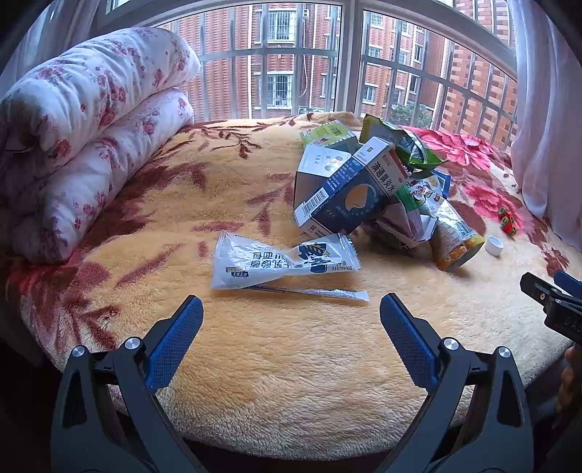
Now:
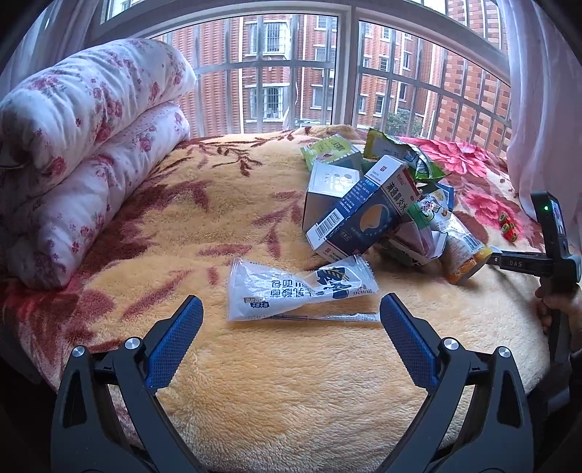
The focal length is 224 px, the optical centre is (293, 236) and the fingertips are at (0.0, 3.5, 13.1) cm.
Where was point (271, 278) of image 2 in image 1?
[253, 250]
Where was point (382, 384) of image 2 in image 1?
[356, 363]
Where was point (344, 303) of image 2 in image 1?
[324, 278]
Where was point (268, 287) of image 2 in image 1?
[249, 258]
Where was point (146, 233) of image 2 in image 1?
[145, 211]
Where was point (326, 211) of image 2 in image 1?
[313, 190]
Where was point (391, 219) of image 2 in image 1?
[378, 200]
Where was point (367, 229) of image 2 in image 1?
[353, 208]
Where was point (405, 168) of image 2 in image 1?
[392, 149]
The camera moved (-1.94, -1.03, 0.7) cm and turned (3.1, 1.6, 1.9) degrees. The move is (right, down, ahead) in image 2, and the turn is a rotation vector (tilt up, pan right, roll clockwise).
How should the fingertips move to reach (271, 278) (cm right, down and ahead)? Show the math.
Same point in image 1: (253, 250)
Lens distortion: small
Corrected for the turn = (253, 250) rotated by (-3.1, -1.6, -1.9) degrees = (247, 264)
Parallax in x = 247 - 271 = -24 px
Pixels from centre = 247 - 293 = -46 px
Depth = (focal length * move right - pixels from centre * move ahead) / parallax = (224 * (-1.94) - (-46) * 0.7) / (-24) = (-434.56 - (-32.2)) / (-24) = -402.36 / (-24) = 16.8 cm
Right of the camera = (x - centre x) * depth / focal length = (271 - 293) * 16.8 / 224 = -1.7 cm
Down from the camera = (y - centre y) * depth / focal length = (278 - 236) * 16.8 / 224 = 3.1 cm
From the fingertips = (right, down, depth) - fingertips = (-1.7, 3.1, 16.8) - (0.0, 3.5, 13.1) = (-1.7, -0.4, 3.7) cm
If I closed now, would that point be between the fingertips? no
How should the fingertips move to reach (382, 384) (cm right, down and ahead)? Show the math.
Same point in image 1: (356, 363)
Lens distortion: too large to triangulate
Estimated depth ≈ 12.3 cm
Right of the camera ≈ 6.3 cm
Down from the camera ≈ 10.4 cm
From the fingertips = (right, down, depth) - fingertips = (6.3, 10.4, 12.3) - (0.0, 3.5, 13.1) = (6.3, 6.9, -0.8) cm
If I closed now, would that point be between the fingertips? no
